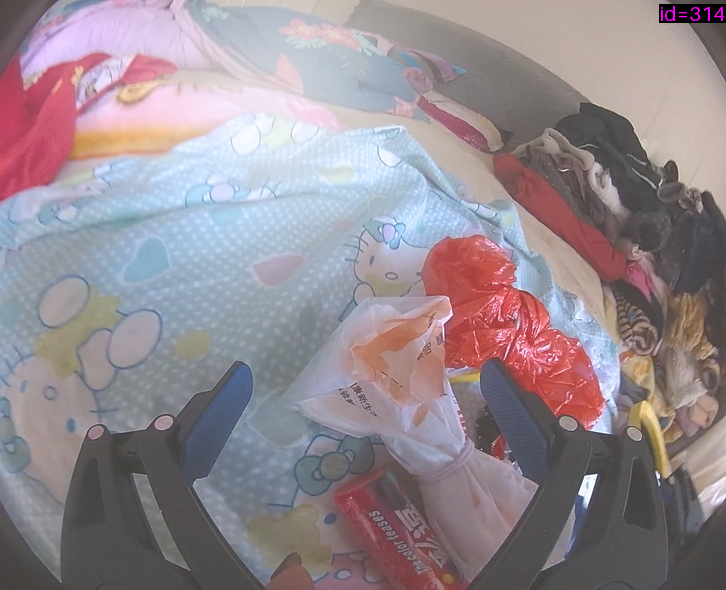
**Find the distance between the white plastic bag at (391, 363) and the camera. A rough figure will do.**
11 centimeters

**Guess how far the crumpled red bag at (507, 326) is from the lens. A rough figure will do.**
13 centimeters

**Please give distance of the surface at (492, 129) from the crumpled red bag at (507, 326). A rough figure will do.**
131 centimeters

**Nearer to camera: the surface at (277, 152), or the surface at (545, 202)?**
the surface at (277, 152)

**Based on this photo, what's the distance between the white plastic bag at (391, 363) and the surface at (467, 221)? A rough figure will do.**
24 centimeters

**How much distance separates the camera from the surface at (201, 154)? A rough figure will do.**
17 centimeters

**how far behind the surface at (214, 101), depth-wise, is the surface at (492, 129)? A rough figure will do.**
85 centimeters

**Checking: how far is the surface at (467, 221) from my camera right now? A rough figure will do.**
30 centimeters

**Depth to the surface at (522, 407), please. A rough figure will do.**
7 centimeters

